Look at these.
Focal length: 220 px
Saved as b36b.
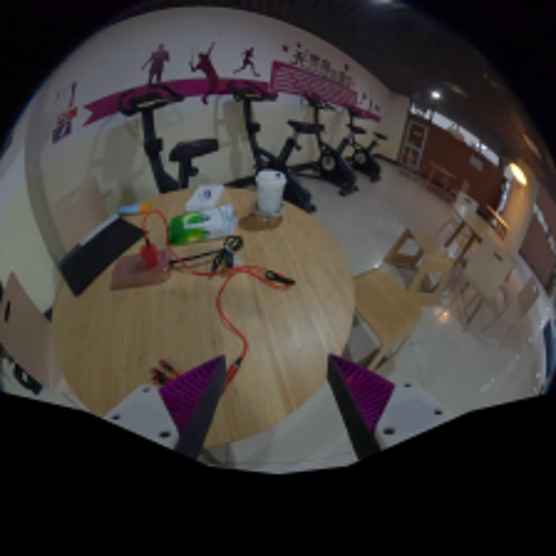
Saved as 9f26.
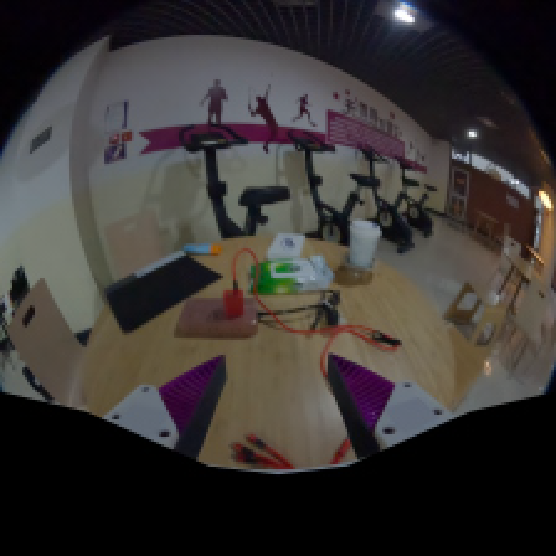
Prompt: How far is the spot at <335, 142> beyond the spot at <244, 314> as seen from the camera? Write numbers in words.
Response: Eighty-one inches.

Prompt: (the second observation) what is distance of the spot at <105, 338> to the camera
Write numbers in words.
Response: Fourteen inches.

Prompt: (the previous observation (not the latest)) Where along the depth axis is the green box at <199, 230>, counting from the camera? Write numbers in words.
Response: Twenty-two inches.

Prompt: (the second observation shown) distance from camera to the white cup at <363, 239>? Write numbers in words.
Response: Twenty-one inches.

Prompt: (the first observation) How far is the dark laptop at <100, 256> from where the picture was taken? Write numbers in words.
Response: Nineteen inches.

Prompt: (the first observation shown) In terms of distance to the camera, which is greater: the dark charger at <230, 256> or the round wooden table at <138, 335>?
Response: The dark charger.

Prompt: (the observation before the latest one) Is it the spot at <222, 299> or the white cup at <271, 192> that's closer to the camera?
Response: The spot at <222, 299>.

